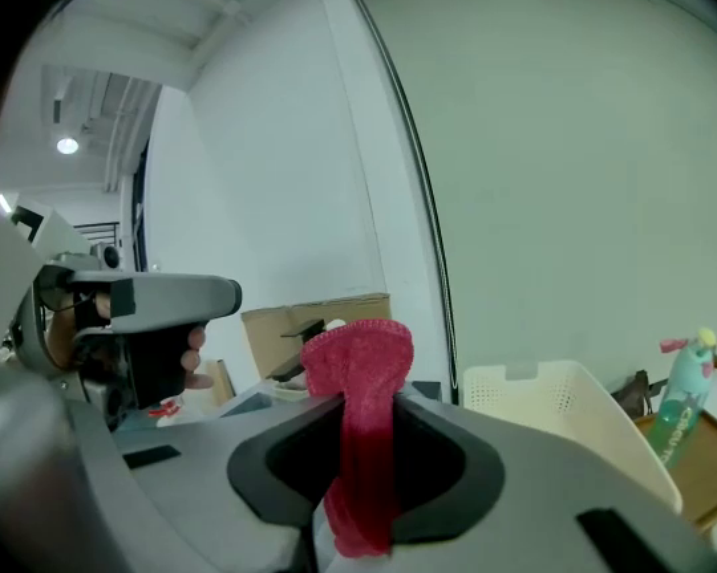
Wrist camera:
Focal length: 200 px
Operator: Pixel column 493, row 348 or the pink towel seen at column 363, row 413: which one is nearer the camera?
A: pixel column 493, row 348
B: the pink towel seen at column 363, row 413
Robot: B
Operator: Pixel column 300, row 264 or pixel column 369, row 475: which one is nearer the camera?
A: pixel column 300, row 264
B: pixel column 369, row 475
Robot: B
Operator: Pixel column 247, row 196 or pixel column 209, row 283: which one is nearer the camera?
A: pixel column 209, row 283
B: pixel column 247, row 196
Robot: A
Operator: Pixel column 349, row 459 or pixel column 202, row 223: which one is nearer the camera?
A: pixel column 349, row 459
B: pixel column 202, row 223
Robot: A
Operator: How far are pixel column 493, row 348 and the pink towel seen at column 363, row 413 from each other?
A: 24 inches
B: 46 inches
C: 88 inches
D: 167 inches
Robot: A
